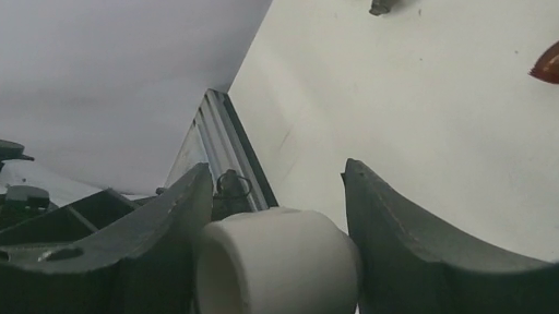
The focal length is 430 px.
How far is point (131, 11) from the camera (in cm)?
66.2
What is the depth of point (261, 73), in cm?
62.9
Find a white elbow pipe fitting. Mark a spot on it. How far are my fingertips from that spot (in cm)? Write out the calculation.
Where the fingertips would meet: pixel (279, 168), depth ~ 14.9 cm
White elbow pipe fitting: pixel (276, 268), depth ~ 9.7 cm
Forward = object depth - fingertip depth = 9.7 - 14.9 = -5.2 cm
Right of the fingertips ~ 0.0 cm
Down from the fingertips ~ 1.7 cm
Straight-line distance = sqrt(forward**2 + right**2 + down**2) = sqrt((-5.2)**2 + 0.0**2 + 1.7**2) = 5.5 cm
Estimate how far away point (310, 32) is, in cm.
53.7
